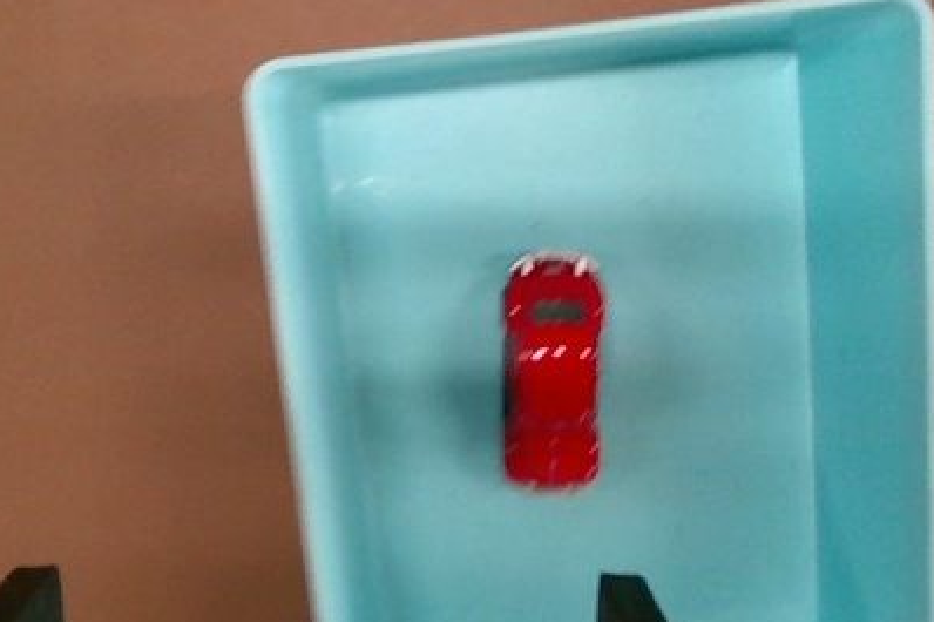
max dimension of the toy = 11 centimetres
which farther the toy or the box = The toy
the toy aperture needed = 4 centimetres
